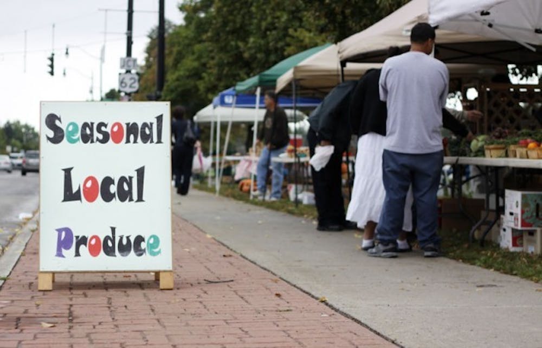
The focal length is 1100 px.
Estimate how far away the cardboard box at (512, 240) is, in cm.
989.1
